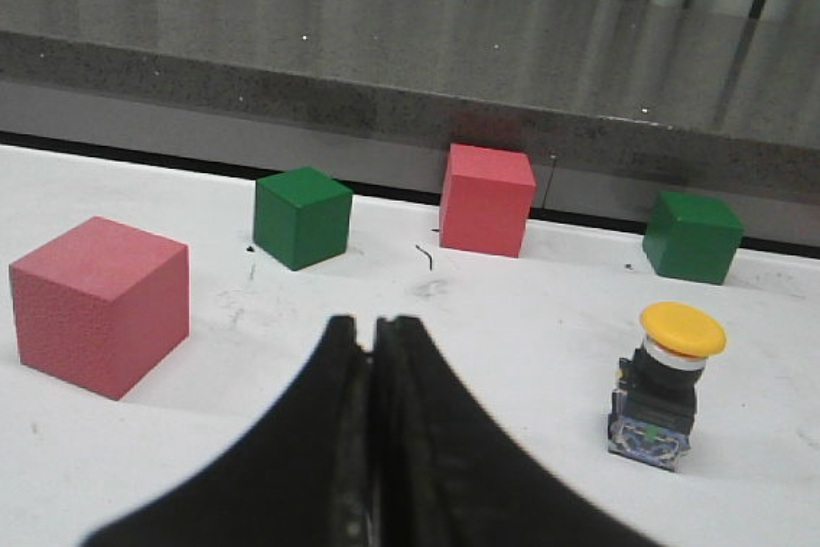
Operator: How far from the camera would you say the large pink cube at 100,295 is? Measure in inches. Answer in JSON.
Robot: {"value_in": 12.6}
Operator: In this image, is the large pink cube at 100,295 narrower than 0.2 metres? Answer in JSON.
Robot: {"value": true}
